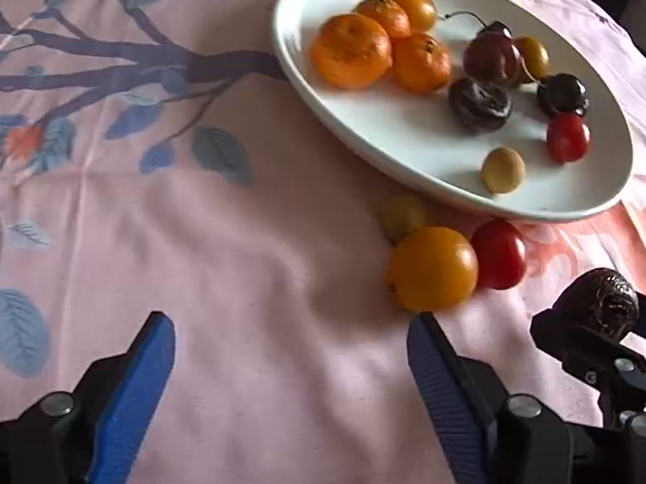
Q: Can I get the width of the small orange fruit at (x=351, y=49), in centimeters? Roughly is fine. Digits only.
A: 4
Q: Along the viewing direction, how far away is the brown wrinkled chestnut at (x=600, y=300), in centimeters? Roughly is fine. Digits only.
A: 14
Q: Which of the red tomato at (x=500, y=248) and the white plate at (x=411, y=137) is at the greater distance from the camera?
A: white plate
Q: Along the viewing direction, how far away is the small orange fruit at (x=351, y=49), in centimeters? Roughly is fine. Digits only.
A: 23
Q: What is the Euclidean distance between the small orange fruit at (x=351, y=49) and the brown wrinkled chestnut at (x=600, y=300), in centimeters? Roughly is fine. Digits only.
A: 17
